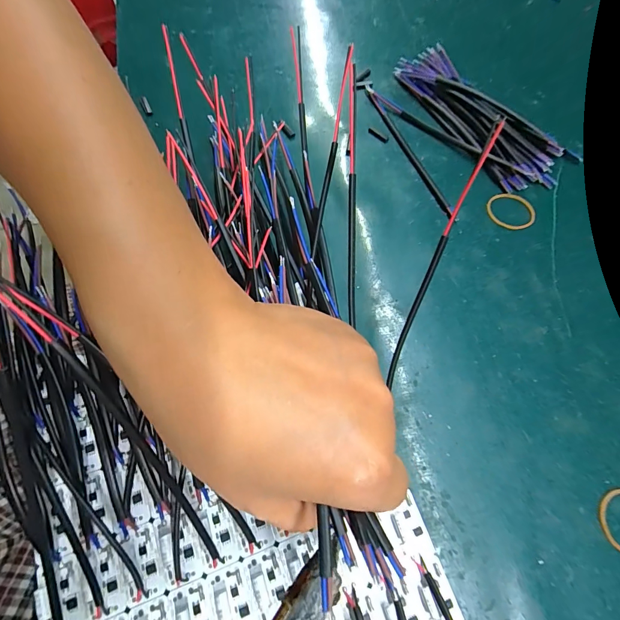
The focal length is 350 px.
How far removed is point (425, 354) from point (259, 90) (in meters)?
0.26

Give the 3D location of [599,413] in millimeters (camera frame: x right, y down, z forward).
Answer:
(180, 64, 216)

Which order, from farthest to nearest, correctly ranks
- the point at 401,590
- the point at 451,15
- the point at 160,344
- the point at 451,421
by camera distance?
the point at 451,15, the point at 451,421, the point at 401,590, the point at 160,344

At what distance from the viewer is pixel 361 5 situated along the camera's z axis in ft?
1.10

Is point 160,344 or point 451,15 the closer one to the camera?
point 160,344

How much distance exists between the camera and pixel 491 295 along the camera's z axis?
0.24 metres

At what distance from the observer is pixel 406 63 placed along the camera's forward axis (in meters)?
0.29

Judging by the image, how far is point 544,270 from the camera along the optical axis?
0.25 meters

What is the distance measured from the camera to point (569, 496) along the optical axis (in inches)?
7.90

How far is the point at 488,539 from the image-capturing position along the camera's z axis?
0.630ft

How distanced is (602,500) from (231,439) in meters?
0.22

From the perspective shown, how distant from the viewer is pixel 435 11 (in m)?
0.34

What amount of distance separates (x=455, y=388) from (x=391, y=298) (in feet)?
0.23

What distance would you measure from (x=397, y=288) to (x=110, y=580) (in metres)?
0.23

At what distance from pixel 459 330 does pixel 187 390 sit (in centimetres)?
18.1

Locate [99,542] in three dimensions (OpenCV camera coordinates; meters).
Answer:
(-0.111, 0.123, 0.183)

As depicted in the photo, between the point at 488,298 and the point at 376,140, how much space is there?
15.3cm

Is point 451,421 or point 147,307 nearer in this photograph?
point 147,307

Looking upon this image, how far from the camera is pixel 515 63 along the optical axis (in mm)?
314

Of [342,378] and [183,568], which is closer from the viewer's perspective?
[342,378]

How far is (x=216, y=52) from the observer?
12.26 inches

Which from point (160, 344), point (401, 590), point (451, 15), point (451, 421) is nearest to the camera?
point (160, 344)

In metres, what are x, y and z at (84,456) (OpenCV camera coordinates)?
(-0.128, 0.083, 0.196)
